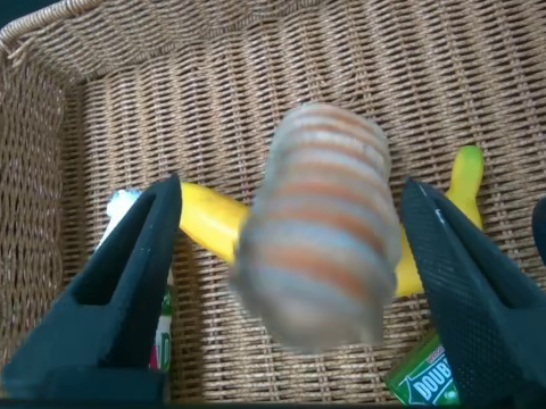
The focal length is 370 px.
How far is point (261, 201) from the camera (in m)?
0.171
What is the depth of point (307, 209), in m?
0.151
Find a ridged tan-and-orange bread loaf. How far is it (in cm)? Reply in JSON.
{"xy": [316, 227], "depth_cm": 14.5}
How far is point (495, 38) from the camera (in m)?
0.223
